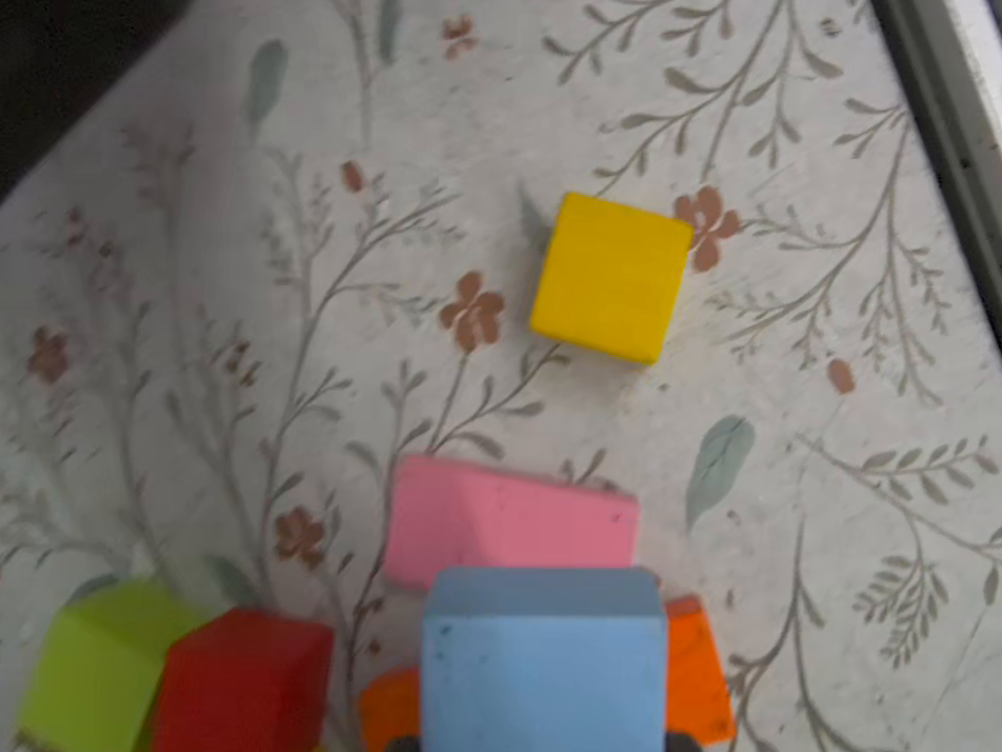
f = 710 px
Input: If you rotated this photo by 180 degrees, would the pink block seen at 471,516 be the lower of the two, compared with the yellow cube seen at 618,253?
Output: no
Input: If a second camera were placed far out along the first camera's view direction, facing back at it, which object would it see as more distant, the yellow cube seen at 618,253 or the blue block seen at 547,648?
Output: the blue block
